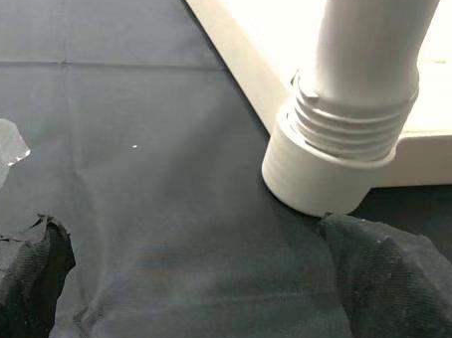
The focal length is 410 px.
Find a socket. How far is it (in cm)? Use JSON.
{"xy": [339, 152], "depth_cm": 15.6}
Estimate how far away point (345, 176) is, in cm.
16.1
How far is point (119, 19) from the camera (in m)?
0.323
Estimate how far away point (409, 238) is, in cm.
7.8
